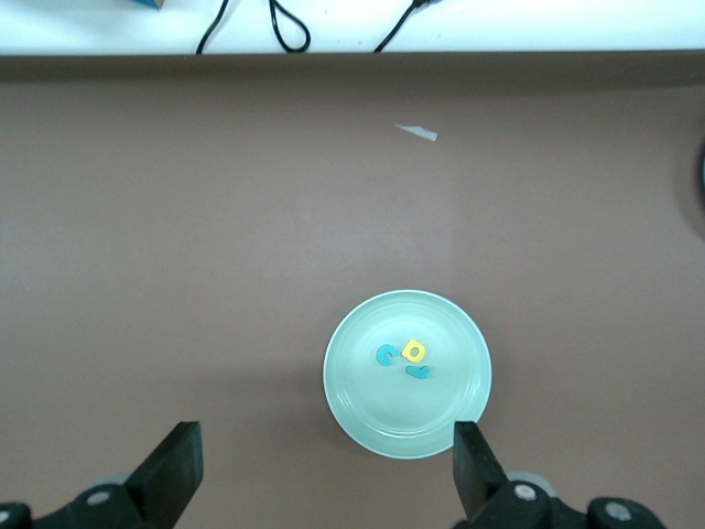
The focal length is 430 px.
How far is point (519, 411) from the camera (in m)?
0.53
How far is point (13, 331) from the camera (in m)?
0.53
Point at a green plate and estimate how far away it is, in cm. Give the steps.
Location: (398, 405)
Endpoints: (346, 433), (465, 314)
Apparent size = sqrt((465 - 346)**2 + (433 - 314)**2) = 168 px
True size ~ 19.8 cm
Depth = focal length * true size / apparent size = 430 * 19.8 / 168 = 50.7 cm
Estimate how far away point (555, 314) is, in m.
0.53
